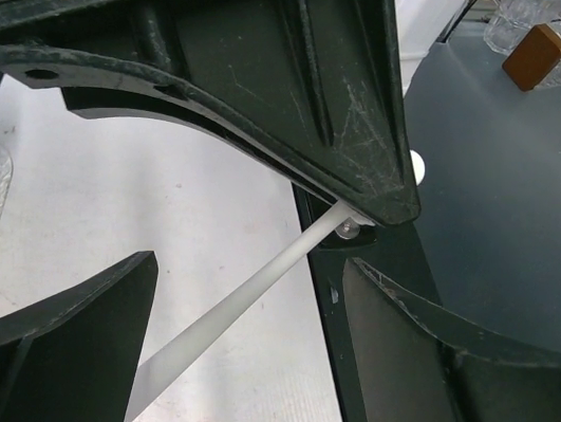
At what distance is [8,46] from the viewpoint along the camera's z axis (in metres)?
0.09

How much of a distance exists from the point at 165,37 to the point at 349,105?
5.2 cm

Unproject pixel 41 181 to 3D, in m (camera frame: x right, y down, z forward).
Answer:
(-0.258, -0.032, 0.436)

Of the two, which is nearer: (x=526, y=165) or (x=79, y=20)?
(x=79, y=20)

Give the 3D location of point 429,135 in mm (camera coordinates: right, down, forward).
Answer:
(202, -102, 574)

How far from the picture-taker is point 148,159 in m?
0.47

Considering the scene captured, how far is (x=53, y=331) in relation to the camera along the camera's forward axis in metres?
0.08

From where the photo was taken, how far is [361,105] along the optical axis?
119 millimetres

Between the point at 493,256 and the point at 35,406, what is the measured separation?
0.52 m

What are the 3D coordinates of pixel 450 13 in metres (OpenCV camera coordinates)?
(0.126, -0.146, 0.313)

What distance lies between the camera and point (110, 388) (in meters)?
0.11

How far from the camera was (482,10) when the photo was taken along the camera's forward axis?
2.443ft

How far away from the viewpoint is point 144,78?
101 millimetres

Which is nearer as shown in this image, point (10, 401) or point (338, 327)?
point (10, 401)

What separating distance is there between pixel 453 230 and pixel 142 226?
1.181 ft

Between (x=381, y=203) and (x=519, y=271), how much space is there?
0.45 meters

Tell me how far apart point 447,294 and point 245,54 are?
41.8 cm

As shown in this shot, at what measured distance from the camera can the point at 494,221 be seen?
0.52 metres

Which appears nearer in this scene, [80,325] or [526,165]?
[80,325]

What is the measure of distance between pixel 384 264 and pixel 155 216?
0.832 feet

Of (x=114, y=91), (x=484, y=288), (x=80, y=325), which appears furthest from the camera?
(x=484, y=288)

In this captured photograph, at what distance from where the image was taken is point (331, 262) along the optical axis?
1.484 ft

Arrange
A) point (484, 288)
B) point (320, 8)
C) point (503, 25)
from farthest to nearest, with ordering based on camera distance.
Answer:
point (503, 25), point (484, 288), point (320, 8)
